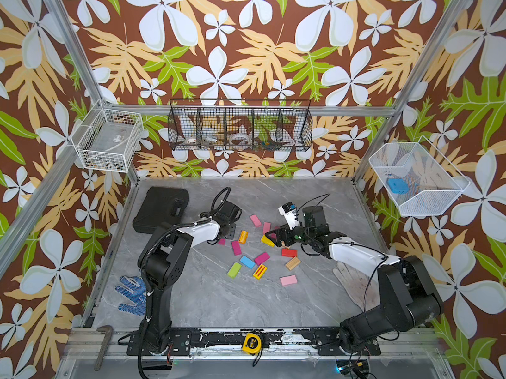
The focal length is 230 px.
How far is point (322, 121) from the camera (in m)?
1.01
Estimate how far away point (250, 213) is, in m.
1.09
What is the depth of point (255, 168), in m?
1.22
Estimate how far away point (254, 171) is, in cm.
124.4
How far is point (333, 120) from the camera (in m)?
1.00
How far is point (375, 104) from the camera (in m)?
0.95
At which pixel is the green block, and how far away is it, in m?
(232, 272), 0.902 m
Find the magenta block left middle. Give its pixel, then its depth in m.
(236, 246), 0.982 m
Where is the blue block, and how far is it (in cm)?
(249, 263), 92.2 cm
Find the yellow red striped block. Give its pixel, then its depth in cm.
(260, 271), 90.0 cm
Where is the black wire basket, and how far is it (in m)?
(226, 125), 0.987 m
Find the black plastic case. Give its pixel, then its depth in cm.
(156, 200), 106.2 cm
